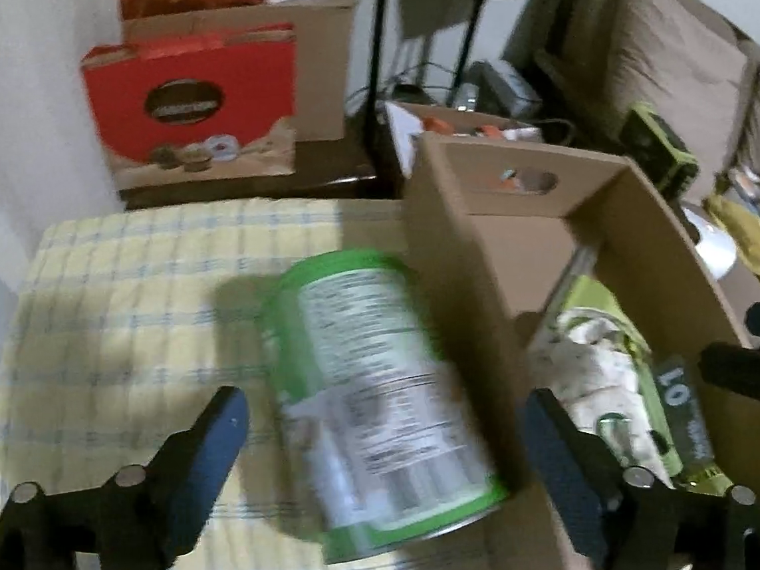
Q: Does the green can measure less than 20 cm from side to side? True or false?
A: true
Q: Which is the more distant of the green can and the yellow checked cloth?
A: The yellow checked cloth is farther.
